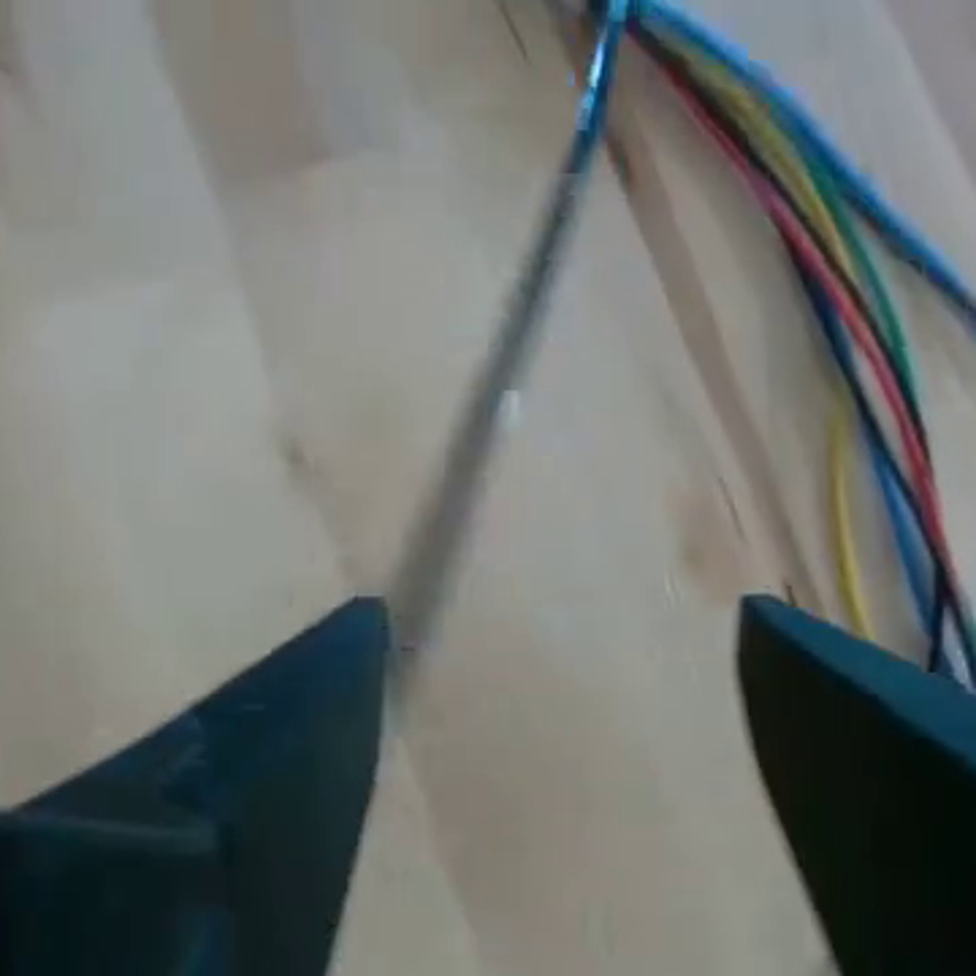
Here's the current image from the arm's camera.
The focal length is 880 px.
Checking alignment with the grey strip at (x=489, y=408): does the arm go left or right?

I'm going with left.

Would moving the gripper 190 millimetres in its pointing direction leave it still before the grey strip at (x=489, y=408)? Return a boolean.

False

